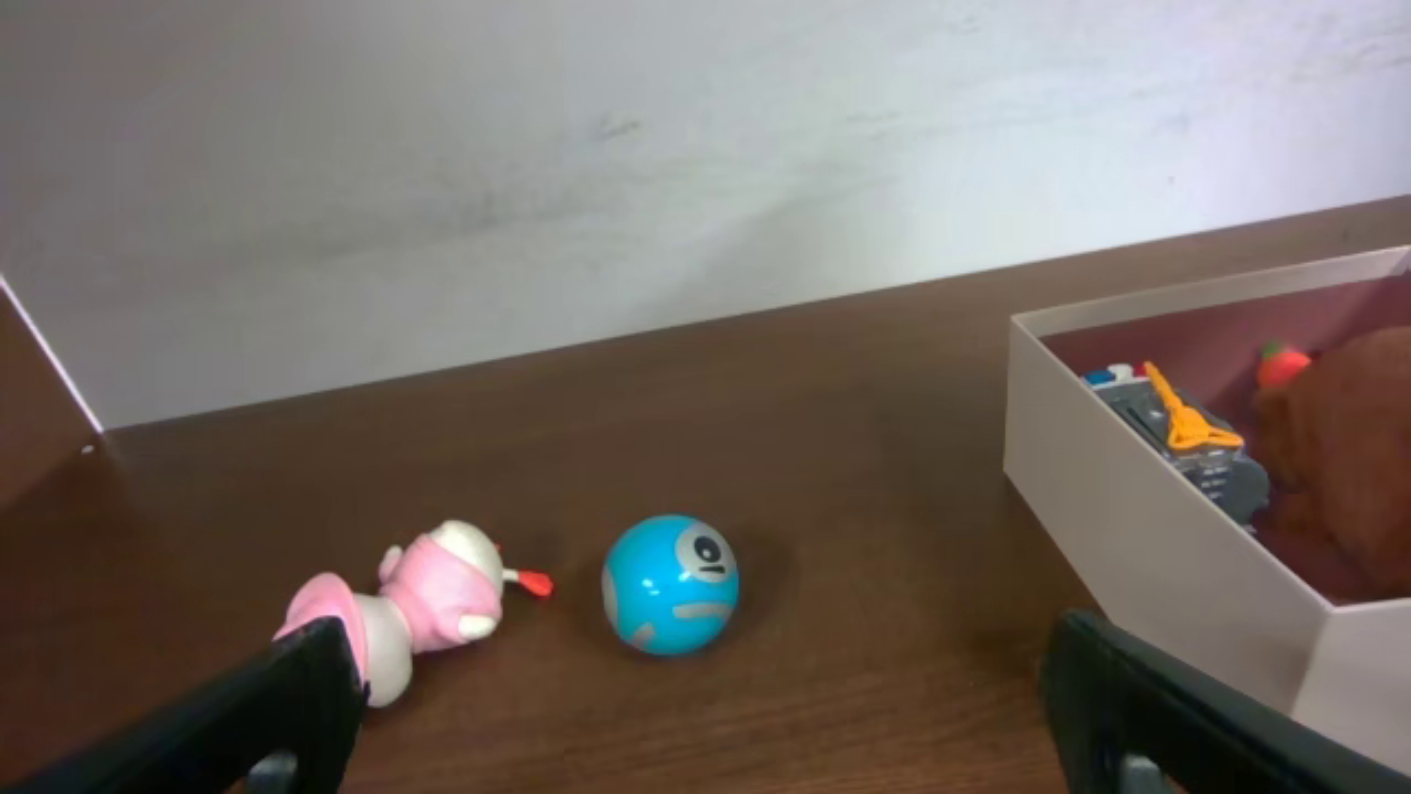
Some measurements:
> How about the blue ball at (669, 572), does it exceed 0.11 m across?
no
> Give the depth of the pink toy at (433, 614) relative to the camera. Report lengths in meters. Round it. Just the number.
0.32
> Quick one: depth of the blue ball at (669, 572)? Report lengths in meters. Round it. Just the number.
0.29
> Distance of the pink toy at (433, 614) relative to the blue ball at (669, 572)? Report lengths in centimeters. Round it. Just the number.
12
